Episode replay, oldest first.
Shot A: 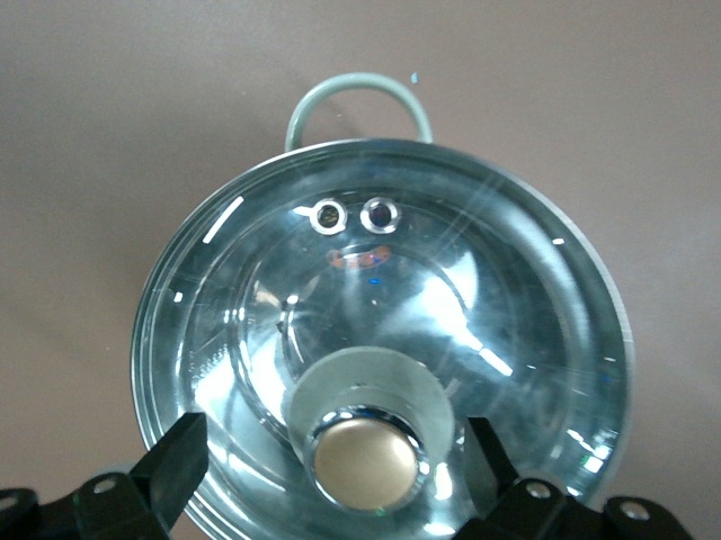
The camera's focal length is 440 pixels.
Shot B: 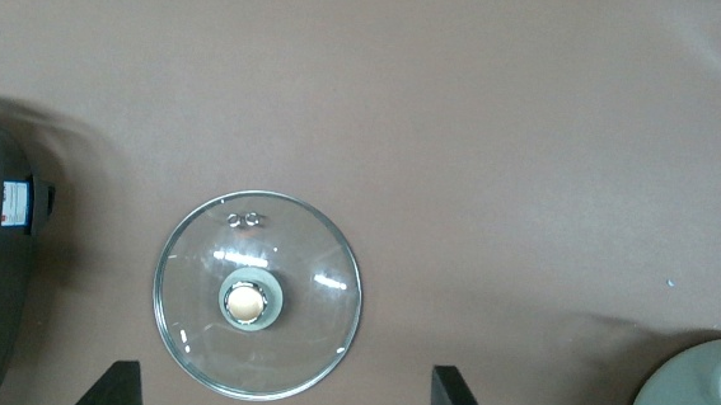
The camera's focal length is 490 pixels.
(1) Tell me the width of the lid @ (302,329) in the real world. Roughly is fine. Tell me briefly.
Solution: It's about 243 mm across.
